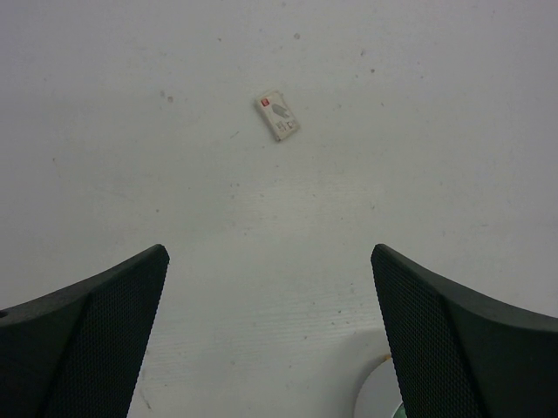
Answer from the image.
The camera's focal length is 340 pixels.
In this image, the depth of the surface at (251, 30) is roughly 42.6 centimetres.
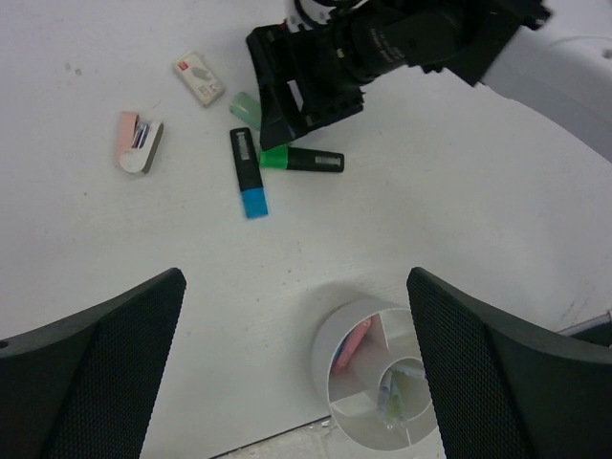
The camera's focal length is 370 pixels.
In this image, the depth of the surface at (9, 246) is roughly 38.3 centimetres.
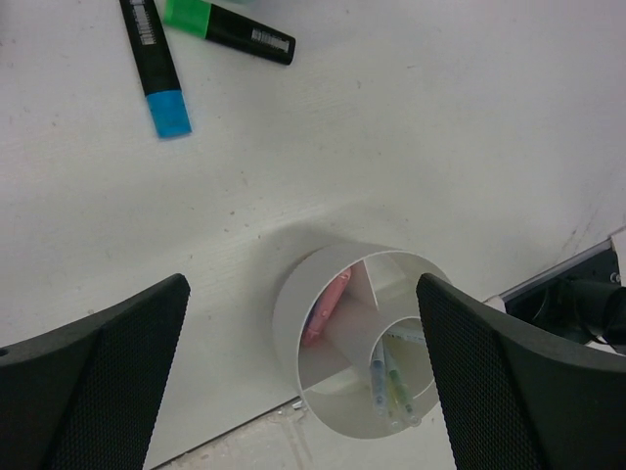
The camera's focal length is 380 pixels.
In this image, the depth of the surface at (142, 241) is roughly 30.6 centimetres.
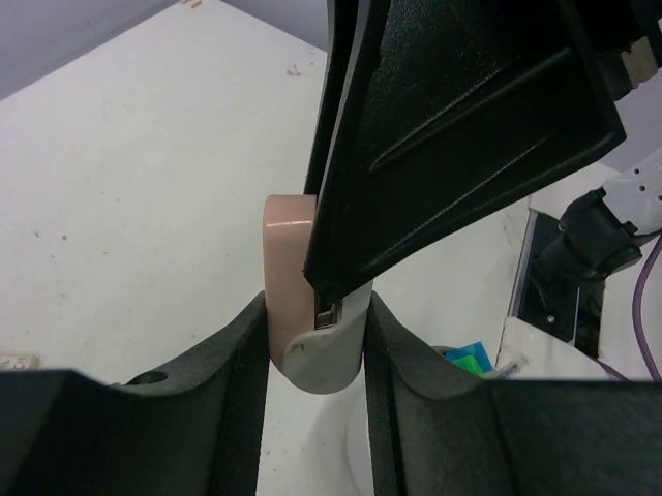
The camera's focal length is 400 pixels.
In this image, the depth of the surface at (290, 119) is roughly 61.4 centimetres.
